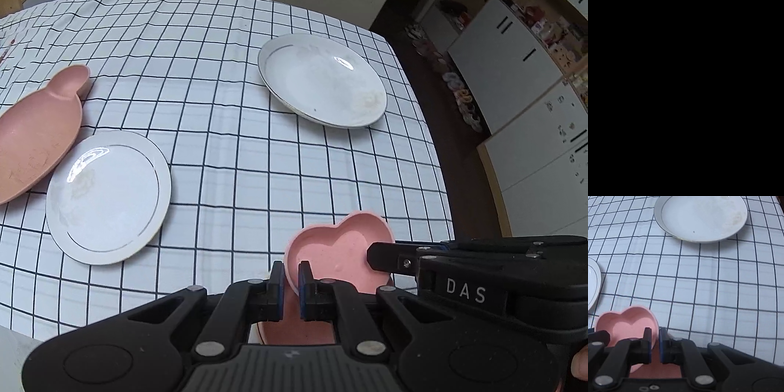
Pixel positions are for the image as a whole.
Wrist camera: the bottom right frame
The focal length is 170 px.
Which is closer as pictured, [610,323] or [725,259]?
[610,323]

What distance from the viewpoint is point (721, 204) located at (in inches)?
14.04

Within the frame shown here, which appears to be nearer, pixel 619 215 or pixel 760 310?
pixel 760 310

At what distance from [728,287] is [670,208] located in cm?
22.5

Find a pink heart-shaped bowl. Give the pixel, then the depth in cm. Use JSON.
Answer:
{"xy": [626, 323], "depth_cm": 16.7}

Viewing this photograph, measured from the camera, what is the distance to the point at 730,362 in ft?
0.241

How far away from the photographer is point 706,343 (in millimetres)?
271

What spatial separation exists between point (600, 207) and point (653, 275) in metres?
0.311

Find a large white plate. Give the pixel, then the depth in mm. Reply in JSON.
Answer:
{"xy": [701, 211], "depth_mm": 365}

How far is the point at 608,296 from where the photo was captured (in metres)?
0.316

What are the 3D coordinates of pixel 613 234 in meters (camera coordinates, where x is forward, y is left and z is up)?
(0.373, 0.174, 0.149)

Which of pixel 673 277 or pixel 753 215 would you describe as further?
pixel 753 215

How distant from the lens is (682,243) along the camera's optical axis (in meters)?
0.341

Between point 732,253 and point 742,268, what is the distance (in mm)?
38

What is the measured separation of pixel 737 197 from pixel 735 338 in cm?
29.7

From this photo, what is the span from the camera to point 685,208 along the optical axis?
37.2 cm

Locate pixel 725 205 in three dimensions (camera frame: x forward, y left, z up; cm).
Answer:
(35.3, -9.9, 20.3)

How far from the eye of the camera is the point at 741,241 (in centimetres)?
33.0

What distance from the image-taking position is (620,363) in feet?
0.219
